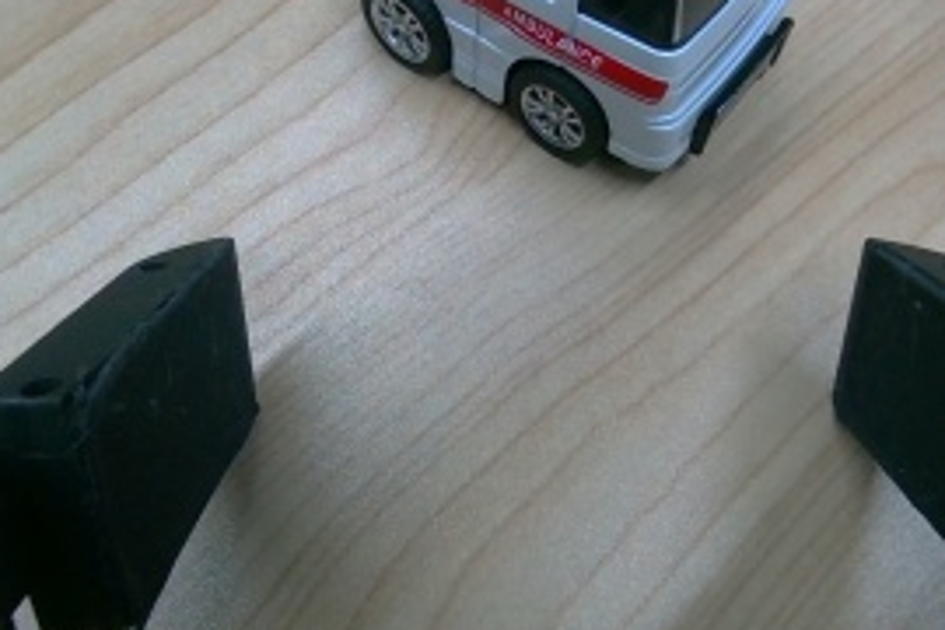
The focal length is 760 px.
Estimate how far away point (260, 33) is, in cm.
12.8
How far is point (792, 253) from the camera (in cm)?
11.3
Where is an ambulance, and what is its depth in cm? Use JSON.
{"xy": [575, 1], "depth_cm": 9.7}
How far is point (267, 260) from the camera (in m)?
0.11
